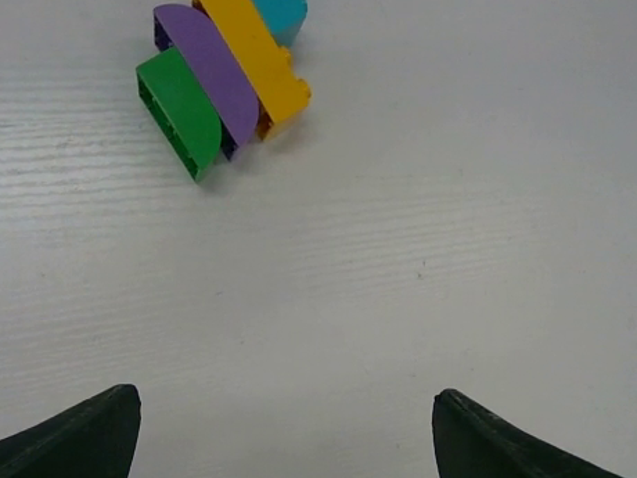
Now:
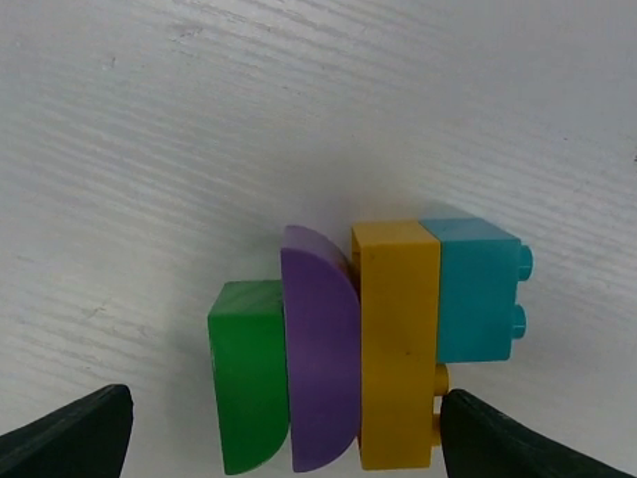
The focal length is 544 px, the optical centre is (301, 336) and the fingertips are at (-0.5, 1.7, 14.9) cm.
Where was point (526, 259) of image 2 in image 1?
out of view
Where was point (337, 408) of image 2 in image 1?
[237, 86]
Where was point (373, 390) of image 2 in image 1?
[249, 67]
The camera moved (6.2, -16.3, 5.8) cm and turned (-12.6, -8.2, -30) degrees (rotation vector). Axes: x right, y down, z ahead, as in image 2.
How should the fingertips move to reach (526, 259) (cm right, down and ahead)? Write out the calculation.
In image 1: out of view, so can't triangulate
Depth by eye ≈ 13.8 cm
Right of the camera = (x - centre x) * depth / focal length = (526 - 301) * 13.8 / 544 = 5.7 cm
Down from the camera = (y - centre y) * depth / focal length = (259 - 336) * 13.8 / 544 = -2.0 cm
Offset = (right, down, depth) - fingertips = (5.7, -2.0, 13.8) - (-0.5, 1.7, 14.9) = (6.2, -3.7, -1.1) cm
Is that point where the fingertips would close? no
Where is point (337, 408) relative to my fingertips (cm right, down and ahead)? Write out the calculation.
In image 1: (237, 86)
Lens distortion: small
With the camera's turn undone = (237, 86) rotated by (12.6, 8.2, 30) degrees = (496, -54)
Parallax in y = -54 - 408 = -462 px
Pixels from centre = -54 - 336 = -390 px
Depth = (focal length * move down - pixels from centre * move ahead) / parallax = (544 * (-16.3) - (-390) * 5.8) / (-462) = (-8867.2 - (-2262)) / (-462) = -6605.2 / (-462) = 14.3 cm
Right of the camera = (x - centre x) * depth / focal length = (337 - 301) * 14.3 / 544 = 0.9 cm
Down from the camera = (y - centre y) * depth / focal length = (408 - 336) * 14.3 / 544 = 1.9 cm
Offset = (right, down, depth) - fingertips = (0.9, 1.9, 14.3) - (-0.5, 1.7, 14.9) = (1.4, 0.2, -0.6) cm
Is that point where the fingertips would close? yes
